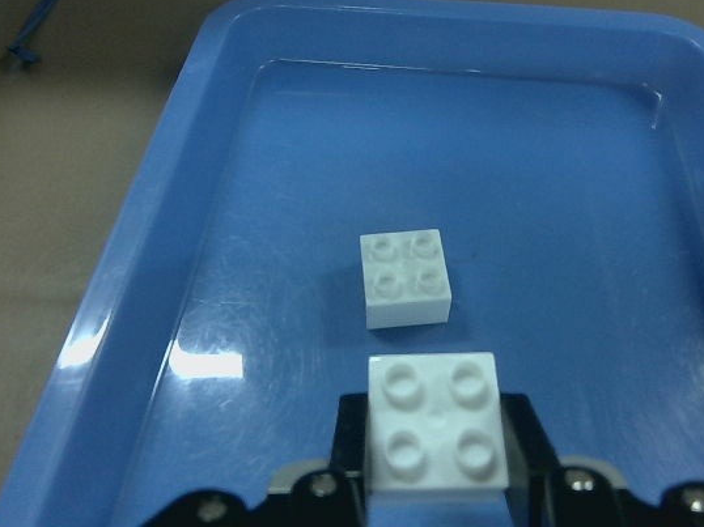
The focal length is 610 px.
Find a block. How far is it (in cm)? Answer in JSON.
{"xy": [404, 271], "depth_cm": 23.1}
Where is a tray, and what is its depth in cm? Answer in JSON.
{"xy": [585, 151], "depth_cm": 29.7}
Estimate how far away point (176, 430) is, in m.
0.211
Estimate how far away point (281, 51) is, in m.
0.329
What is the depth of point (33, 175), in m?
0.283
